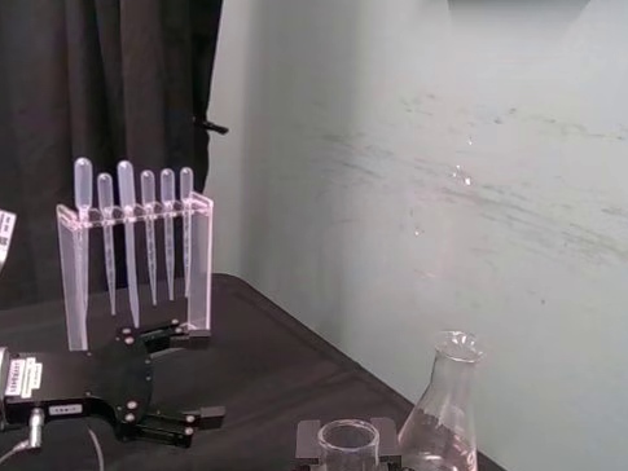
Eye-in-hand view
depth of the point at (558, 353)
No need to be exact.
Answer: 695 mm.
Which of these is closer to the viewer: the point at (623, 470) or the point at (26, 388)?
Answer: The point at (26, 388).
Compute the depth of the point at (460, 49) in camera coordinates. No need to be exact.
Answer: 761 mm.
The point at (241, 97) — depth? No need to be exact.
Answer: 1288 mm.
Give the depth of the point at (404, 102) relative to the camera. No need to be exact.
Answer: 862 mm.
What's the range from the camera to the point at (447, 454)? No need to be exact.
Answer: 407 mm.
